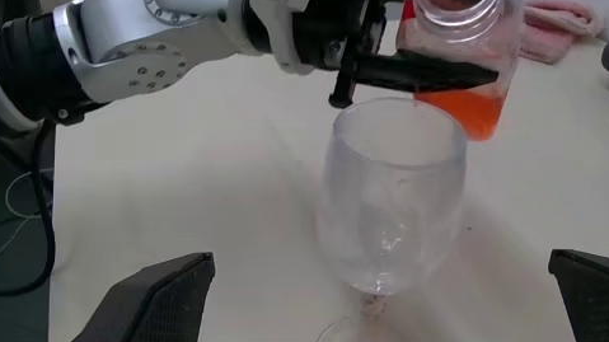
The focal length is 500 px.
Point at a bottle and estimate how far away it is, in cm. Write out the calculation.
Position in the image: (462, 14)
Endpoints: (402, 20), (516, 56)
Size in pixels = √((516 − 402)² + (56 − 20)²) = 120 px
True size ≈ 6.0 cm
Depth = focal length × true size ÷ size in pixels = 500 × 6.0 ÷ 120 = 25.0 cm
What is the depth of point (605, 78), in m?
0.669
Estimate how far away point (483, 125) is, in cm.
29.3
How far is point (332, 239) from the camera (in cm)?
22.9
